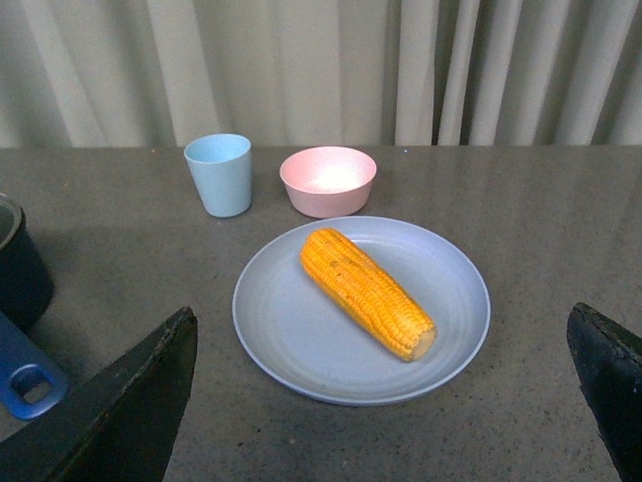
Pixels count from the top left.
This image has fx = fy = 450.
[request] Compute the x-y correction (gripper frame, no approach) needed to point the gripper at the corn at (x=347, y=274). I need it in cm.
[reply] left by 0.6 / down by 16.6
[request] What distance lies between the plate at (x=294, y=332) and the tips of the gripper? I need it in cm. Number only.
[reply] 30.0
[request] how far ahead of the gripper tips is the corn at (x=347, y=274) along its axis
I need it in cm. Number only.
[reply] 23.4
